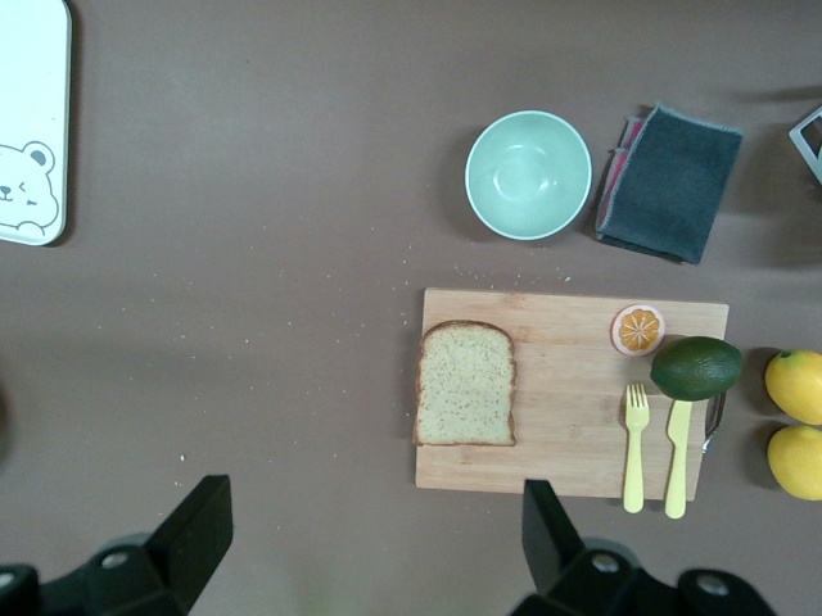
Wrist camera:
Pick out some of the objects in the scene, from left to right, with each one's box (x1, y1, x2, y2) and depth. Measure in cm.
- white bear tray: [0, 0, 71, 245]; 50.6 cm
- bread slice: [414, 321, 516, 445]; 53.7 cm
- wooden cutting board: [416, 289, 728, 499]; 56.4 cm
- mint green bowl: [465, 110, 592, 240]; 51.0 cm
- dark teal folded cloth: [596, 107, 742, 264]; 50.5 cm
- orange slice: [611, 304, 665, 357]; 53.4 cm
- yellow fork: [623, 384, 650, 513]; 54.5 cm
- green avocado: [650, 336, 744, 402]; 48.6 cm
- yellow knife: [665, 400, 692, 518]; 55.4 cm
- yellow lemon: [764, 350, 822, 425]; 51.2 cm

